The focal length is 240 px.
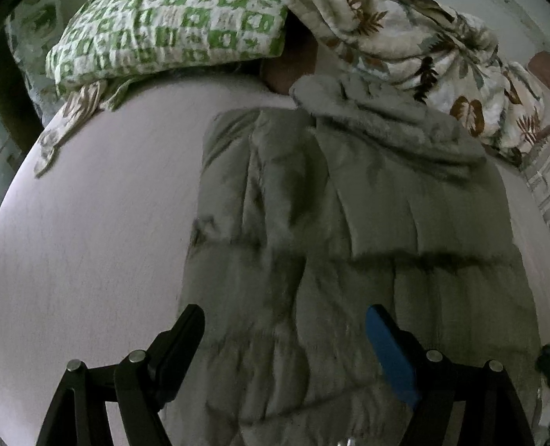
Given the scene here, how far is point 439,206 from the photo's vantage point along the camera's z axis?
0.724 ft

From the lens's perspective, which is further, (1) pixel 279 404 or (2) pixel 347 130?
(2) pixel 347 130

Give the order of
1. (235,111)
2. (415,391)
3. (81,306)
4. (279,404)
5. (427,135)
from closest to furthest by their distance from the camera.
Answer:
(415,391) < (279,404) < (81,306) < (427,135) < (235,111)

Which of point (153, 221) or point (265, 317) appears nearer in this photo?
point (265, 317)

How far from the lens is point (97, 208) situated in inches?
9.95

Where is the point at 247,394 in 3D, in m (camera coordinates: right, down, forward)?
(-0.023, 0.131, 0.150)

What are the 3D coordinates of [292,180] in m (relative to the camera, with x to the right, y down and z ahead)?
(0.014, -0.035, 0.194)

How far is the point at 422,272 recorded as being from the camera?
22.9 cm

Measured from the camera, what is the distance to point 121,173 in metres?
0.282

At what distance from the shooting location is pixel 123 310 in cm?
19.7

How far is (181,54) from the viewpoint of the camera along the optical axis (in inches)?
12.27

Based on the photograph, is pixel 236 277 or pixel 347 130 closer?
pixel 236 277

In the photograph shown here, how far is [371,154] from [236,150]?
0.475ft

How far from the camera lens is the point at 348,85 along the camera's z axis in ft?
0.989

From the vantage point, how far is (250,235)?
205mm

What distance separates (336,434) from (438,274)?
20.7 cm

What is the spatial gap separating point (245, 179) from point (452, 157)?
233mm

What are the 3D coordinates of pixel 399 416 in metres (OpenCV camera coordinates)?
(0.114, 0.175, 0.145)

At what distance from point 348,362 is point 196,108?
0.414 metres

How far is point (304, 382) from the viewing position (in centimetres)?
16.2

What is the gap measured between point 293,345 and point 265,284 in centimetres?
5.7

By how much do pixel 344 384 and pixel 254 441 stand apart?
0.090 m

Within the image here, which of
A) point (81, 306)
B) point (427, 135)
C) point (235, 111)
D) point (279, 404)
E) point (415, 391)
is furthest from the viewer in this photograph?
point (235, 111)
